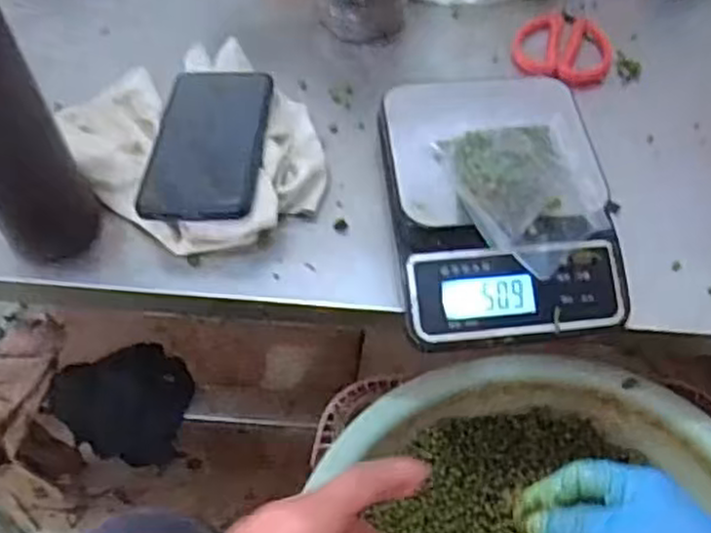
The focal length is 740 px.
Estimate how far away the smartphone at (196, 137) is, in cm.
54.5
